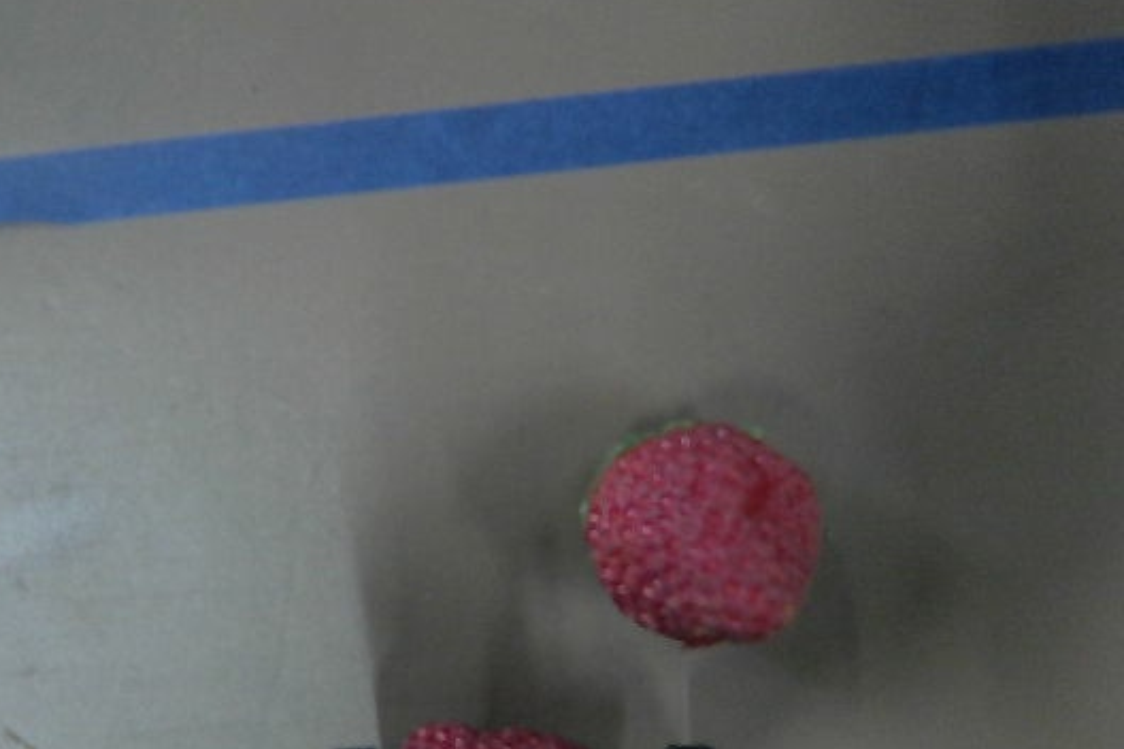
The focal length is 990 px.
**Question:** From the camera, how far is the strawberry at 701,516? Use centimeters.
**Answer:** I'd estimate 12.7 cm.

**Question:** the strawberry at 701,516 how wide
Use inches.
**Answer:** Maybe 1.2 in.

